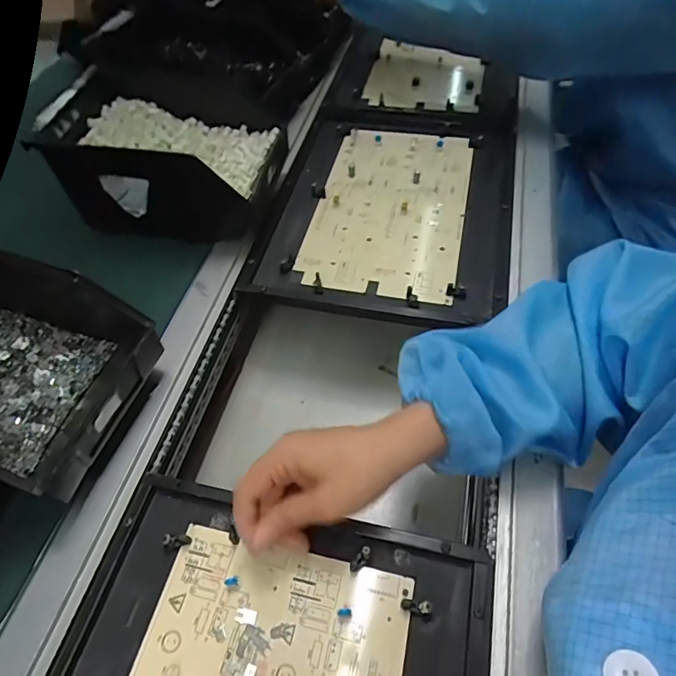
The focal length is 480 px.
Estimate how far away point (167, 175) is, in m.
0.489
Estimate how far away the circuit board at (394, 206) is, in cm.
58.0
